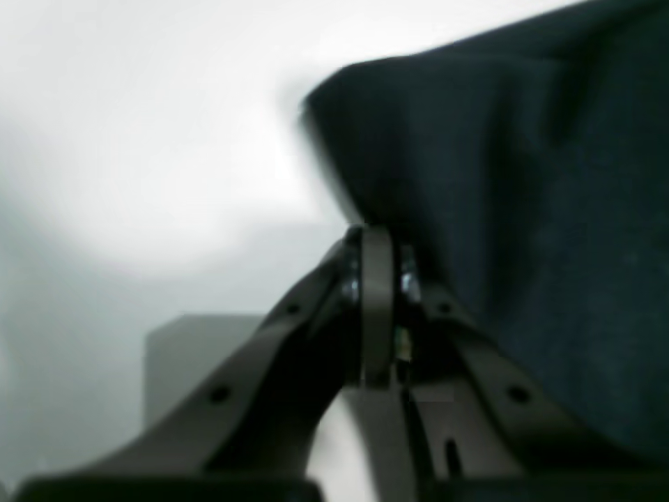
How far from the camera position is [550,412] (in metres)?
0.055

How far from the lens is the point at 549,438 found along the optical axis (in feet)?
0.168

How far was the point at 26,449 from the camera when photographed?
137 mm

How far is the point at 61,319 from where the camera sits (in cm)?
13.7

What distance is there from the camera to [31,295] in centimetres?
13.6

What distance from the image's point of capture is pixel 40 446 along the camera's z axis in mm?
137

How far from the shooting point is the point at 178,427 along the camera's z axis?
59 mm

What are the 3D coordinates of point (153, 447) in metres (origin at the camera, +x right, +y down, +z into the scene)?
(-0.025, 0.028, 0.056)

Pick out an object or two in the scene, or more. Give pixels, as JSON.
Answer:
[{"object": "cloth", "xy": [580, 210]}]

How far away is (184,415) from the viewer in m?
0.061
